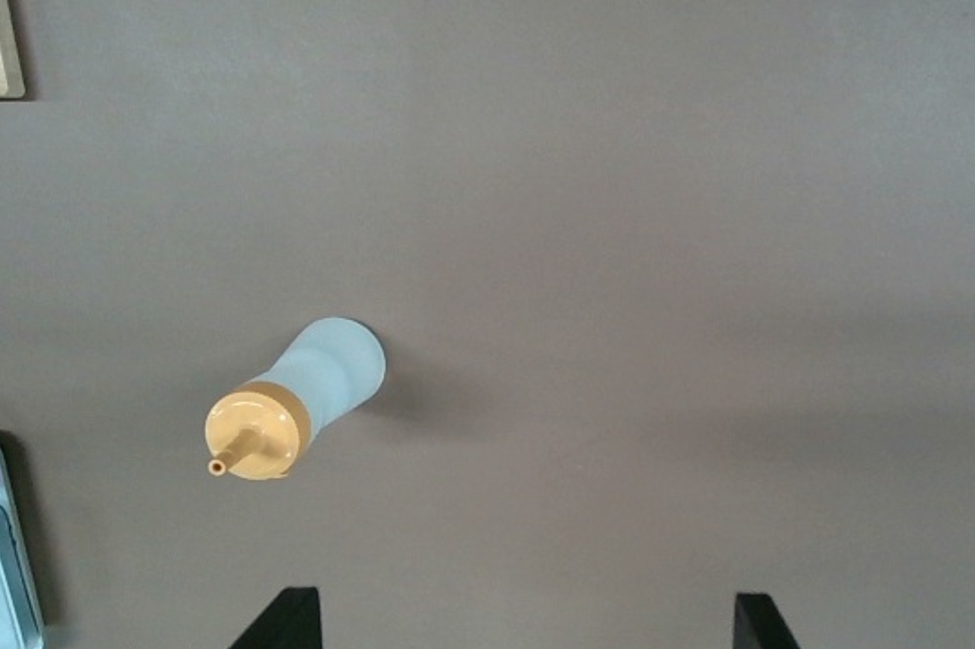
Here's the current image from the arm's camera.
(1) I need to line up with the bottle at (261,426). How far sideways?
Solution: left: 0.16 meters
(2) Teleop check — nudging the hand 0.5 meters forward, would it still be short of the bottle at (261,426)?
Solution: no
